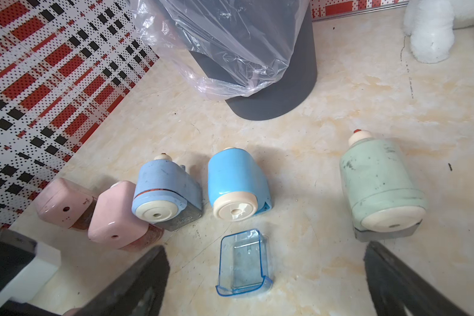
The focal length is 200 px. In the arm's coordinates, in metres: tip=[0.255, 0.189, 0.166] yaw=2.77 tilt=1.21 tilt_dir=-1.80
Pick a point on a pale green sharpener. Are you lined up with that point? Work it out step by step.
Pale green sharpener: at (386, 201)
Going straight down, the gripper lands at: (318, 302)
Error right in the picture ≈ 0.073 m
Error up in the picture ≈ 0.049 m
Picture right, in the arm's axes = (cos(yaw), sin(yaw)) = (cos(2.77), sin(2.77)) = (-0.932, 0.363)
Picture up, in the arm's axes = (-sin(yaw), cos(yaw)) = (-0.363, -0.932)
Move = error right × picture right + error up × picture up = 0.073 × (-0.932, 0.363) + 0.049 × (-0.363, -0.932) = (-0.086, -0.019) m
New position = tip + move = (0.255, 0.189) + (-0.086, -0.019) = (0.169, 0.170) m
Length of the move = √((-0.086)² + (-0.019)²) = 0.088 m
Lined up (within 0.02 m)? 0.088 ≥ 0.02, so no
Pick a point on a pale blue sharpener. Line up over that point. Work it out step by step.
Pale blue sharpener: at (236, 181)
Going straight down, the gripper lands at: (318, 302)
Error right in the picture ≈ -0.060 m
Error up in the picture ≈ 0.094 m
Picture right, in the arm's axes = (cos(yaw), sin(yaw)) = (cos(2.77), sin(2.77)) = (-0.932, 0.363)
Picture up, in the arm's axes = (-sin(yaw), cos(yaw)) = (-0.363, -0.932)
Move = error right × picture right + error up × picture up = -0.060 × (-0.932, 0.363) + 0.094 × (-0.363, -0.932) = (0.022, -0.109) m
New position = tip + move = (0.255, 0.189) + (0.022, -0.109) = (0.277, 0.080) m
Length of the move = √(0.022² + (-0.109)²) = 0.111 m
Lined up already (within 0.02 m)? 0.111 ≥ 0.02, so no
